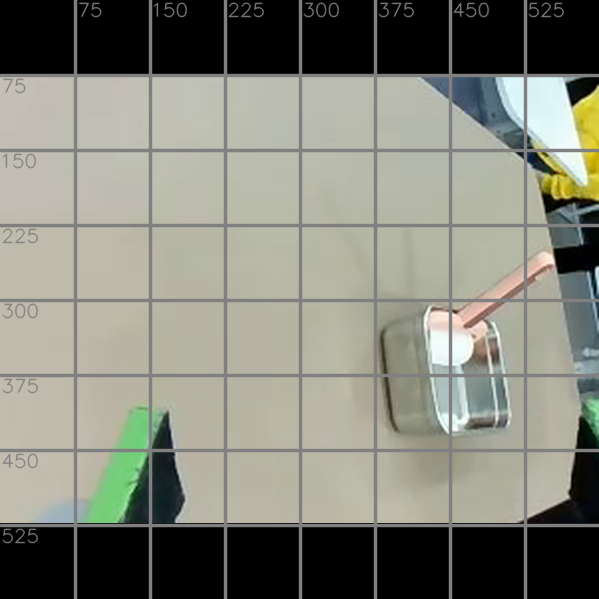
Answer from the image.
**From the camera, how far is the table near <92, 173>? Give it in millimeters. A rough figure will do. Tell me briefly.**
Looks like 446 mm.

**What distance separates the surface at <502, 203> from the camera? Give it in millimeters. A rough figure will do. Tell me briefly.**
It's roughly 1073 mm from the lens.

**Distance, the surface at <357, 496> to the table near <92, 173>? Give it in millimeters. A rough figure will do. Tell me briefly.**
My estimate is 344 mm.

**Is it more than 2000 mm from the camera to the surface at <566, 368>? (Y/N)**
N

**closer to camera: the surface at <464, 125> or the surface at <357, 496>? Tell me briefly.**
The surface at <357, 496>.

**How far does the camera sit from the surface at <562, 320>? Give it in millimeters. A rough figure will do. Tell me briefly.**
1201 mm, roughly.

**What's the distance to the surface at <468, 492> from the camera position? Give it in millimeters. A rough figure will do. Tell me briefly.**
Roughly 768 mm from the viewpoint.

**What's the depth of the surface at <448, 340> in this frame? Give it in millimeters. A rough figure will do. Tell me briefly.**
It's roughly 699 mm from the lens.

